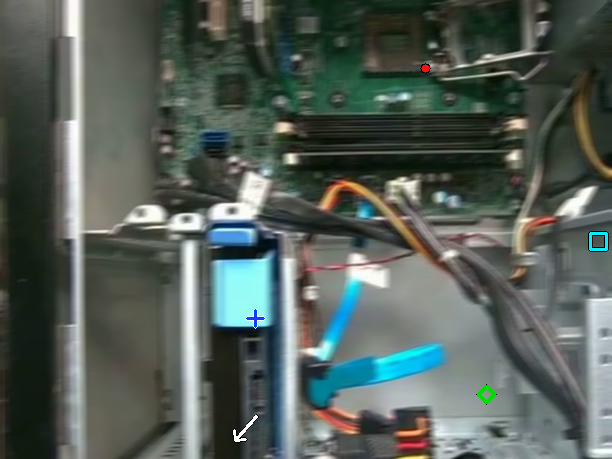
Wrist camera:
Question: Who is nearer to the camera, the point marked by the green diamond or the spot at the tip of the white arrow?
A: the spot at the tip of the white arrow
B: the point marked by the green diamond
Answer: A

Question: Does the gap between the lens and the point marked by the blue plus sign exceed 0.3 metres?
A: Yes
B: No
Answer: B

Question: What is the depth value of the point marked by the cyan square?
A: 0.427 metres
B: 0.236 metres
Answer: B

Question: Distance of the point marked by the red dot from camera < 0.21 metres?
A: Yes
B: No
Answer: B

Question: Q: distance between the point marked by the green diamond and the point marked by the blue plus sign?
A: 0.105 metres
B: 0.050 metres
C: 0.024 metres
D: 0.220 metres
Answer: D

